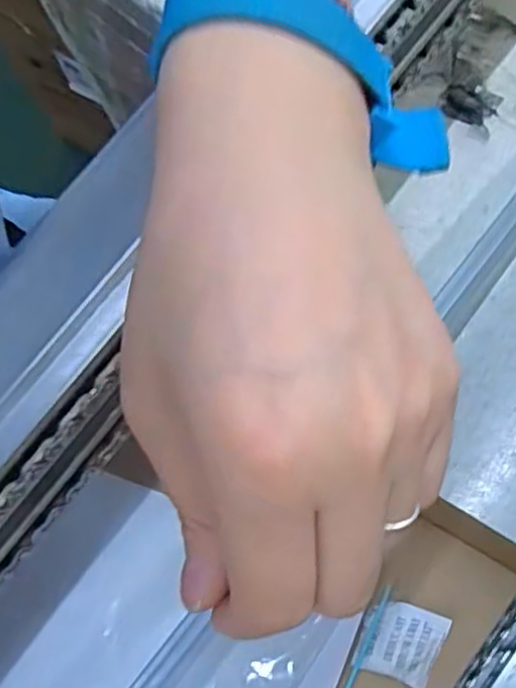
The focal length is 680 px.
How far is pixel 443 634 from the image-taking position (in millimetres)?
265

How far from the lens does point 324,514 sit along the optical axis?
0.464 feet

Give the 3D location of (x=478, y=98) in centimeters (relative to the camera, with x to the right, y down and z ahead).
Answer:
(12.4, -12.8, 39.8)

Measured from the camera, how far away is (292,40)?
6.70 inches

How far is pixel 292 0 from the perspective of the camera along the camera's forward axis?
0.578ft

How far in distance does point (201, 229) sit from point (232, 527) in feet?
0.206

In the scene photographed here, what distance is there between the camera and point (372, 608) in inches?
11.05

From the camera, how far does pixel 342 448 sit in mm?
137

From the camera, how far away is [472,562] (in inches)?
11.12

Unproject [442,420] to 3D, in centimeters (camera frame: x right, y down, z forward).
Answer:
(4.6, 2.0, 16.4)

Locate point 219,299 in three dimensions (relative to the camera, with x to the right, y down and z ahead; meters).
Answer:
(-0.006, -0.007, 0.148)

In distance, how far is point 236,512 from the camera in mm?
139

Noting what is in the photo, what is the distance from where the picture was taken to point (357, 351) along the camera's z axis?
14.7 centimetres
